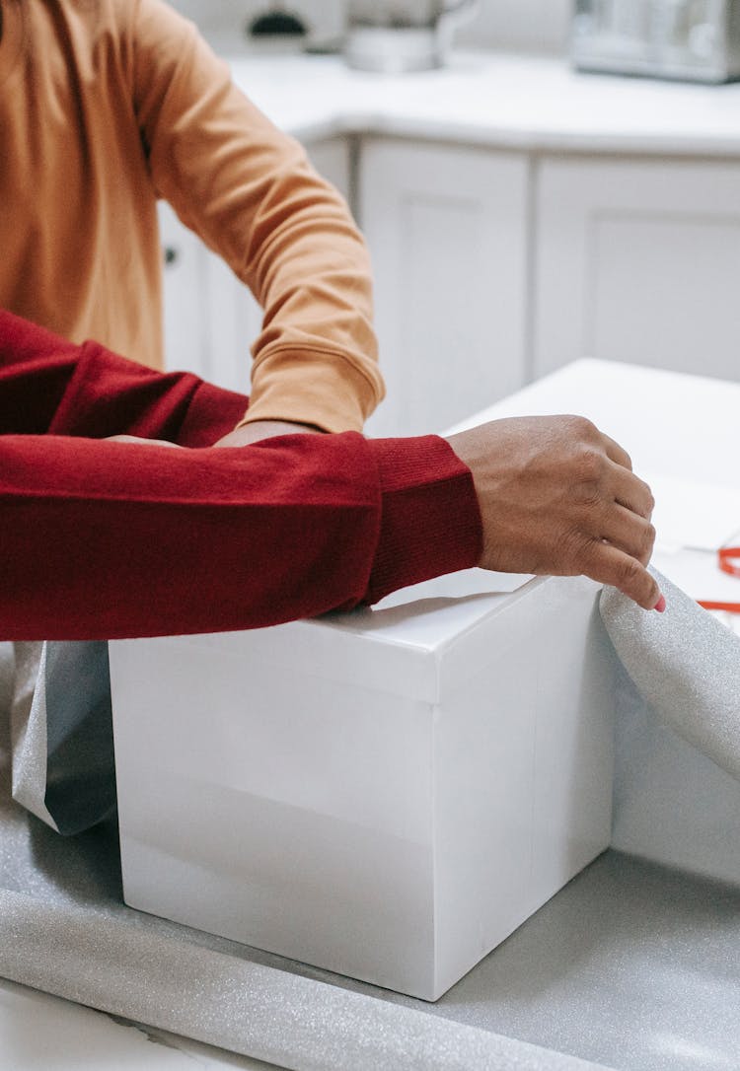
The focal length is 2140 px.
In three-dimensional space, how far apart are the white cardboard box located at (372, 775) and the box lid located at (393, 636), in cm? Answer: 9 cm
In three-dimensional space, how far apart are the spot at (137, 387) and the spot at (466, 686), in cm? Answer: 53 cm
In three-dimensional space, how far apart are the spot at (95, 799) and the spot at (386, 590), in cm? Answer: 27 cm
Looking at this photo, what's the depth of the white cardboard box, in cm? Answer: 123 cm
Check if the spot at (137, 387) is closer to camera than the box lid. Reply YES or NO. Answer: NO
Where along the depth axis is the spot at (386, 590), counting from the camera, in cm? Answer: 126 cm
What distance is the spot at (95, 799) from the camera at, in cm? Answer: 139 cm
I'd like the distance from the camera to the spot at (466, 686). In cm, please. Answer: 122 cm
